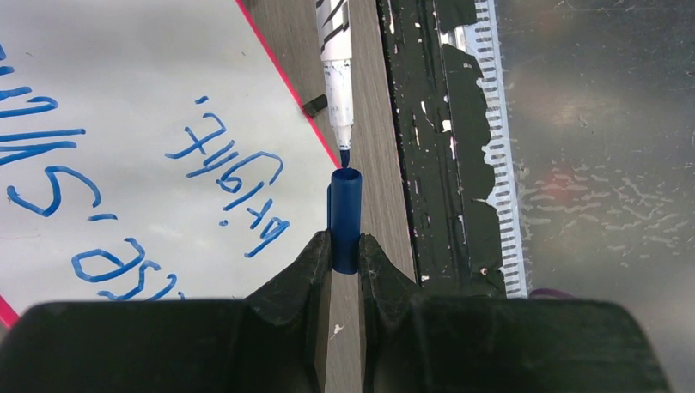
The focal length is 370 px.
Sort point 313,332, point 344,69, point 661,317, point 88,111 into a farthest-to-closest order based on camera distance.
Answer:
point 661,317
point 88,111
point 344,69
point 313,332

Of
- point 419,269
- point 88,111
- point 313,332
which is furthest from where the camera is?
point 419,269

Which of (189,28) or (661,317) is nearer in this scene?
(189,28)

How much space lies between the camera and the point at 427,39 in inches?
16.12

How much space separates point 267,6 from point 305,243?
253mm

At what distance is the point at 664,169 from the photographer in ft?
1.476

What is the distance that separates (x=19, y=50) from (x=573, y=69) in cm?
50.5

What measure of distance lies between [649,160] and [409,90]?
31.0 centimetres

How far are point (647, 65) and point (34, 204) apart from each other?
59.9cm

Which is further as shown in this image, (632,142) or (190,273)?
(632,142)

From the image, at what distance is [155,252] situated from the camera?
23.6 centimetres

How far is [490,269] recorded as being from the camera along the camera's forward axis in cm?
44.0

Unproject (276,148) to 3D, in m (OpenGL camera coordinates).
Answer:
(-0.065, 0.044, -0.336)

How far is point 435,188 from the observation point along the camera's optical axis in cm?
42.6

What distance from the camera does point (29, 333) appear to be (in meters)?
0.032

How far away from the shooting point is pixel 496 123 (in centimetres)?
42.4

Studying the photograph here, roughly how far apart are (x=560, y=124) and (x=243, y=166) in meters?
0.363

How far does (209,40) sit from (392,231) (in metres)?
0.267

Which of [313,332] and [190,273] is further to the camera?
[190,273]

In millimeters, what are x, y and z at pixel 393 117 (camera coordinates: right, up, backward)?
(52, 90, -419)

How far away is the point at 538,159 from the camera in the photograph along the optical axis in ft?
1.420

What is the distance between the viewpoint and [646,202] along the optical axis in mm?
452

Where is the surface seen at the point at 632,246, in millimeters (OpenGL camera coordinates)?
(355, -63, -457)
